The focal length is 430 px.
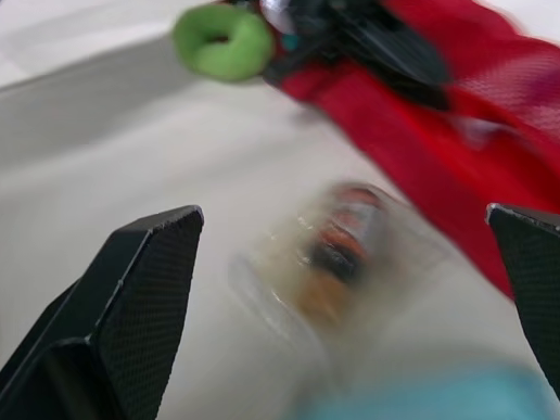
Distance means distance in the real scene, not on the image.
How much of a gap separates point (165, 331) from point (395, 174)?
180mm

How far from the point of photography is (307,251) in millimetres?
210

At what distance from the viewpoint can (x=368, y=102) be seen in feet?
0.811

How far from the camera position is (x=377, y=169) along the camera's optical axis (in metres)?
0.246

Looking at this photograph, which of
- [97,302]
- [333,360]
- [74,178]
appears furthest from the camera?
[74,178]

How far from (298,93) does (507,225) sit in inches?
7.64

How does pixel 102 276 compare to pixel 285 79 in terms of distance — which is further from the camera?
pixel 285 79

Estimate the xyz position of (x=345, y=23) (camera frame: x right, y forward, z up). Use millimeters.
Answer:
(37, 230, 105)

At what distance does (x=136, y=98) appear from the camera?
0.978 ft

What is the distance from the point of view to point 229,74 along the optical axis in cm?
28.3

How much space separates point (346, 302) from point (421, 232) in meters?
0.060

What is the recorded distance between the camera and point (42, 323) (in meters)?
0.063

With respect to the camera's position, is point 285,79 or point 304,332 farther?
point 285,79

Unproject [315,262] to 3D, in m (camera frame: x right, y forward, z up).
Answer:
(0.017, 0.206, -0.025)

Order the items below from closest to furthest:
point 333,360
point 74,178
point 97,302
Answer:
point 97,302, point 333,360, point 74,178

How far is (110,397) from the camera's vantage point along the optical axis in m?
0.063

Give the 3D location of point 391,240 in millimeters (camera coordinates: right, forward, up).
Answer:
(58, 216, -16)

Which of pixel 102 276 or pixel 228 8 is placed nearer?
pixel 102 276

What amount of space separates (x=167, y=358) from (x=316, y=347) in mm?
113

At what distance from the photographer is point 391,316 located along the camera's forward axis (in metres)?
0.192

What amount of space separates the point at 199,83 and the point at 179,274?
24.8 cm

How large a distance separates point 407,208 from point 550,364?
155mm

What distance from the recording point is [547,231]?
75 mm
